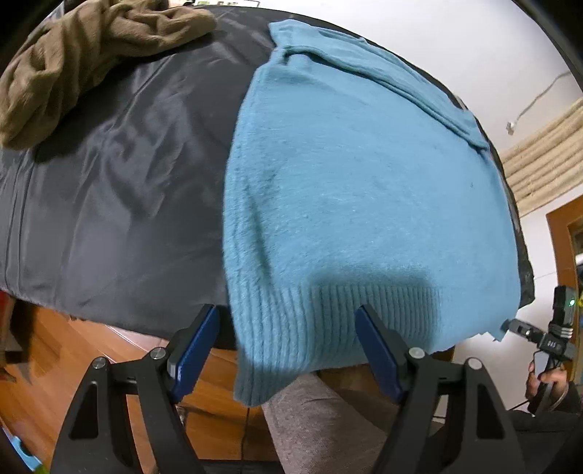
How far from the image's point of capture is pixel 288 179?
5.75 inches

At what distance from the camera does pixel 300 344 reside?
0.117 metres

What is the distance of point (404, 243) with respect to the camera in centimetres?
15.9

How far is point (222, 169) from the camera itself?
146mm

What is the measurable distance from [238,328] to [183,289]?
0.040 m

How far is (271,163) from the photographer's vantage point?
144mm

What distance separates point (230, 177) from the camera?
0.131m

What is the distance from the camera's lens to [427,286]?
0.510ft

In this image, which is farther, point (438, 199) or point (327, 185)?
point (438, 199)

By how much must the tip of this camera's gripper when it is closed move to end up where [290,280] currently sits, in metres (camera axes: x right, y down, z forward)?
(0.002, -0.017, -0.003)

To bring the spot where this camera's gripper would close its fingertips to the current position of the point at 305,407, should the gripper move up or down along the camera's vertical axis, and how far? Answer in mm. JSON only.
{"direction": "down", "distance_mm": 267}

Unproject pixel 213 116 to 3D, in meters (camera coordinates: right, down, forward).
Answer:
(-0.062, -0.112, 0.158)

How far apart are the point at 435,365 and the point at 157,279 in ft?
0.471

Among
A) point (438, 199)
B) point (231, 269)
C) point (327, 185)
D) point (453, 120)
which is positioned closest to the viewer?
point (231, 269)

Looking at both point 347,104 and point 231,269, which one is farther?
point 347,104

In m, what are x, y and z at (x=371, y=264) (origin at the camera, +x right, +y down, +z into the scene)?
(0.057, 0.011, 0.146)

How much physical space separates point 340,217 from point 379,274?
4.8 cm

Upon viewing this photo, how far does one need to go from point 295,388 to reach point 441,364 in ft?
1.480

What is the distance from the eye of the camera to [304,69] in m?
0.194

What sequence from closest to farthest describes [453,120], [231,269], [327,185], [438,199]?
[231,269], [327,185], [438,199], [453,120]

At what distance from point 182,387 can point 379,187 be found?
184 mm

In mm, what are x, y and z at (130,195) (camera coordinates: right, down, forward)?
(-107, -37, 123)

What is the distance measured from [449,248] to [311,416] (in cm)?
35.0

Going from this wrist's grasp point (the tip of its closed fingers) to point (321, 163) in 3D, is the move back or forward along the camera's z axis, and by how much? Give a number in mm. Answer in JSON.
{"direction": "forward", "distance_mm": 28}

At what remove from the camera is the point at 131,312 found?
10.5 cm

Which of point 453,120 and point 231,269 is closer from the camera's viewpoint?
point 231,269

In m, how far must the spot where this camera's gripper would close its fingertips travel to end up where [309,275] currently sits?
0.024
